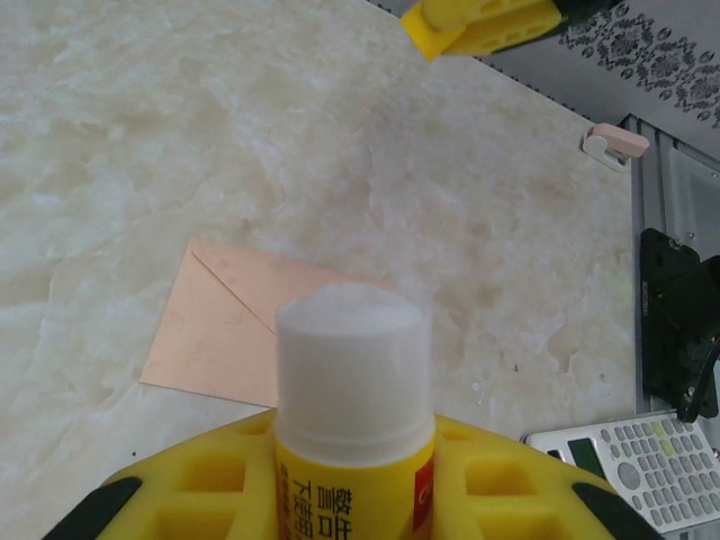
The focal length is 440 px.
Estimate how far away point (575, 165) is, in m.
0.52
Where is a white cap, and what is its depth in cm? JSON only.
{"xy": [353, 340], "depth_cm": 5.9}
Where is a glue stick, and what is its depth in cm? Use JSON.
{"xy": [353, 428], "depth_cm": 6.0}
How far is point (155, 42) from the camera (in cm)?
41.4
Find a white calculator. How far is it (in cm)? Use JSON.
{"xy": [658, 461], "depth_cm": 33.5}
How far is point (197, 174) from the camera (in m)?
0.36
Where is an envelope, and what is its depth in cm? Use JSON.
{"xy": [214, 345], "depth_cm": 29.5}
